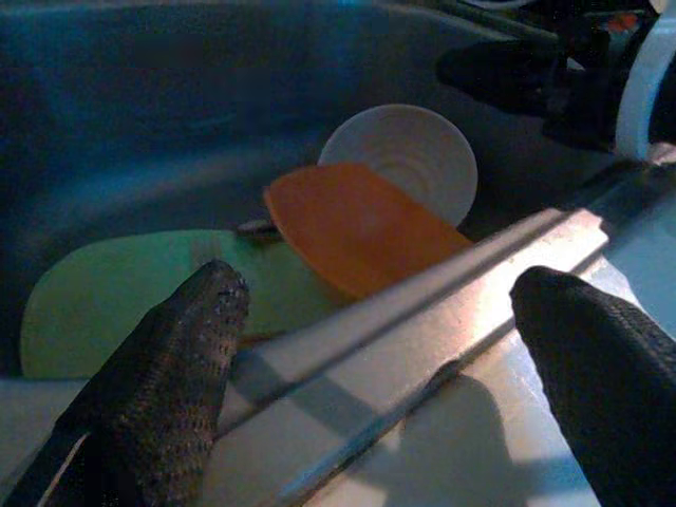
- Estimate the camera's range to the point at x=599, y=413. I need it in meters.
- 0.070 meters
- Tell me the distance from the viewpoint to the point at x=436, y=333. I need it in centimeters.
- 11.5 centimeters
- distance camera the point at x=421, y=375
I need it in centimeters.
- 10.3 centimeters
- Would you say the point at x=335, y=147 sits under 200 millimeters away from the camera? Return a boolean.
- false
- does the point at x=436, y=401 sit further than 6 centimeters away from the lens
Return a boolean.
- true
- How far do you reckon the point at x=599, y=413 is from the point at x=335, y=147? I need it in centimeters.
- 40.6 centimeters
